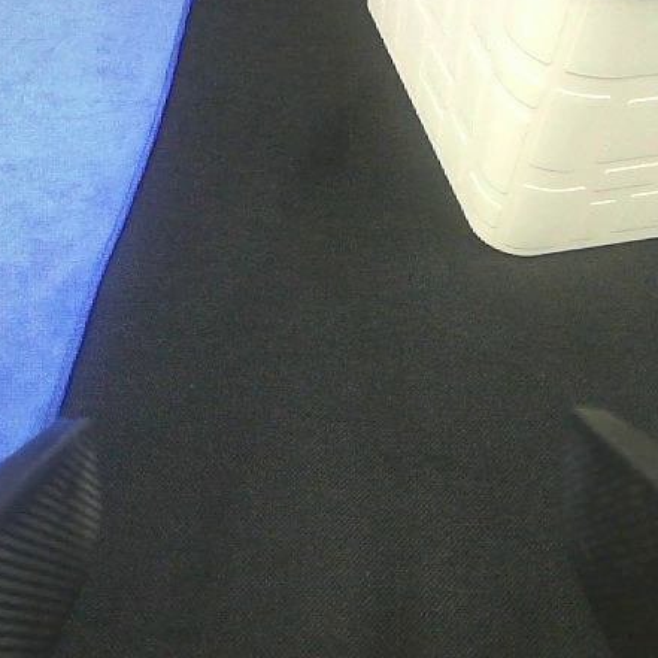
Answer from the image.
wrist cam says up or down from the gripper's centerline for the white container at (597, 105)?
Up.
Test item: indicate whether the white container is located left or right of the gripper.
Right.
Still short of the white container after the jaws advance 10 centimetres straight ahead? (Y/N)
Y.
